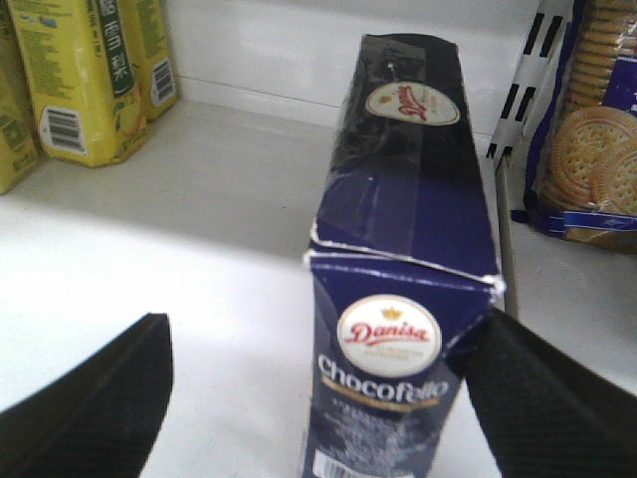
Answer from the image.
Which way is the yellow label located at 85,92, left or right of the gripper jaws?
left
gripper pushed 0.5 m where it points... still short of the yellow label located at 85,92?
nope
